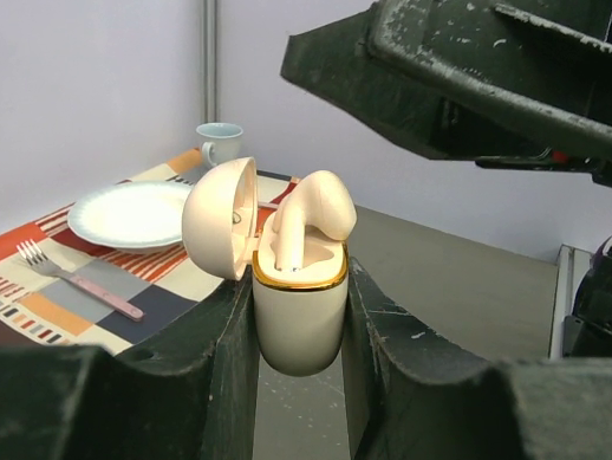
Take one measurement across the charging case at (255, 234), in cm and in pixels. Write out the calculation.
Real span ≈ 5.1 cm
Endpoints: (209, 171), (339, 348)
Span in the image = √((339 − 209)² + (348 − 171)²) = 220 px
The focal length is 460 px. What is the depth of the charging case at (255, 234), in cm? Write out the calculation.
Depth = focal length × real span ÷ span in the image = 460 × 5.1 ÷ 220 = 10.7 cm
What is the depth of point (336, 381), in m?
0.468
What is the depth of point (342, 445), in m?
0.403
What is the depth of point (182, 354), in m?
0.075
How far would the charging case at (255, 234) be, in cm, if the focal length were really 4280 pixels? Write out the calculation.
Depth = focal length × real span ÷ span in the image = 4280 × 5.1 ÷ 220 = 99.2 cm
